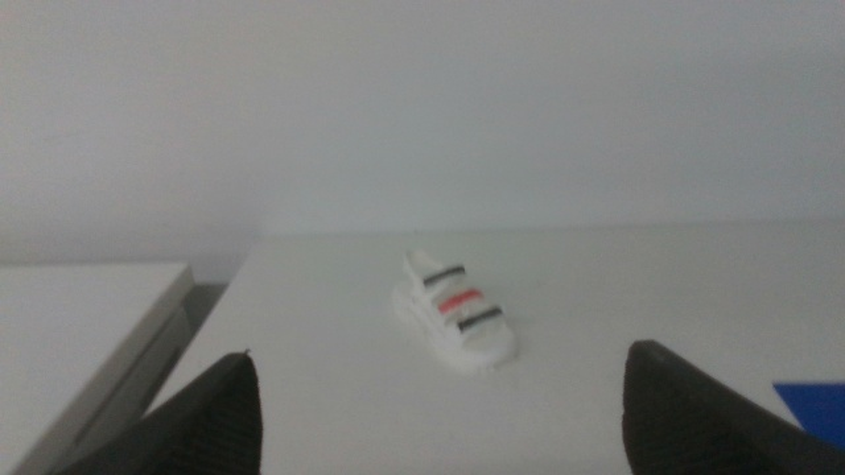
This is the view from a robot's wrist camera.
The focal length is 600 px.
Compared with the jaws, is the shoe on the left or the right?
right
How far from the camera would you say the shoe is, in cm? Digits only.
43.5
